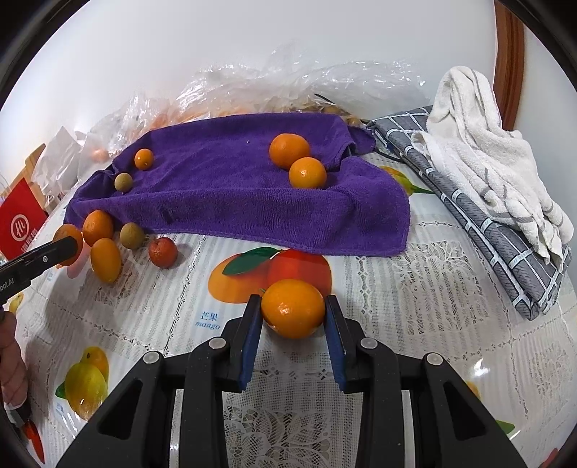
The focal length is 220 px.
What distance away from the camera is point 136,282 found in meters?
0.14

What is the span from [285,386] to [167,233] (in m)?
0.16

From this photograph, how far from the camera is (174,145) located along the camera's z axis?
29.8 cm

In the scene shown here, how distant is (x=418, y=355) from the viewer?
104 mm

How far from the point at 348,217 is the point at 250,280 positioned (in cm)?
7.8

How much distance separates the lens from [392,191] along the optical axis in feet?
0.47

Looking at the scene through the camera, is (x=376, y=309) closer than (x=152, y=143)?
Yes

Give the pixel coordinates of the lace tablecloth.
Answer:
[415,288]

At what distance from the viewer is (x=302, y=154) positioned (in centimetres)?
20.8

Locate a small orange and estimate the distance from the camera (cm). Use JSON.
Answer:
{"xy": [293, 313], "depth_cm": 10.0}

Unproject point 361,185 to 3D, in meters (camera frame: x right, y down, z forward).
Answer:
(0.046, -0.041, 0.141)

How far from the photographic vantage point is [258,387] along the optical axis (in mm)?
100

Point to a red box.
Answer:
(18, 223)

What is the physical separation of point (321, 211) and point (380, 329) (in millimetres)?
84

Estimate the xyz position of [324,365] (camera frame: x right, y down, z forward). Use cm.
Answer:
(1.7, 6.6, 10.7)

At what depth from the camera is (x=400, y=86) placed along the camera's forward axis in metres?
0.23

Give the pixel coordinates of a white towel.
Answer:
(480, 151)

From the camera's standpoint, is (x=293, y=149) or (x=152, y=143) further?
(x=152, y=143)

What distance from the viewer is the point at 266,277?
14.6 cm

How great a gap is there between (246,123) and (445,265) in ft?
1.01

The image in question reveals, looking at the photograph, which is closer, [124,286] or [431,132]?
[124,286]

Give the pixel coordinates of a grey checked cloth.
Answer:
(505,252)
